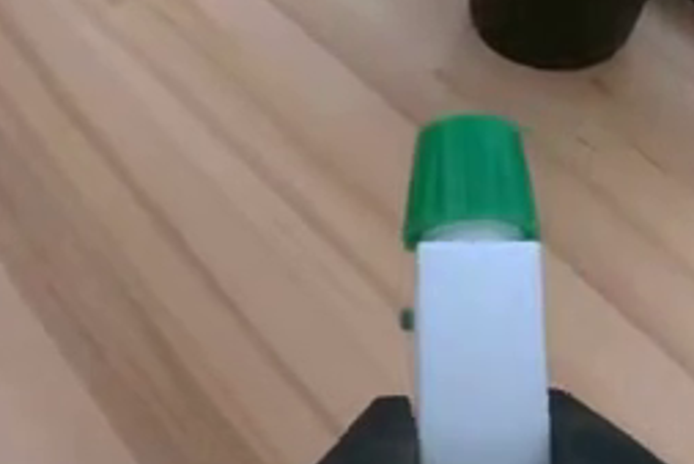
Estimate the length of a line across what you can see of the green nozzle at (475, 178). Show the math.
Actual size ≈ 1.4 cm
Endpoints: (411, 182), (529, 175)
Apparent size = √((529 - 411)² + (182 - 175)²) = 118 px
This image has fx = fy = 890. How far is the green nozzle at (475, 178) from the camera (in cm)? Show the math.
Distance = focal length × actual size / apparent size = 890 × 1.4 / 118 = 10.6 cm
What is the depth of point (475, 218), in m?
0.101
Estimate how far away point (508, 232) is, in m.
0.102
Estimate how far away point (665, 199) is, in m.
0.310
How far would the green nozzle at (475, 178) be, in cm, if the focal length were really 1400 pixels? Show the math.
Distance = focal length × actual size / apparent size = 1400 × 1.4 / 118 = 16.6 cm
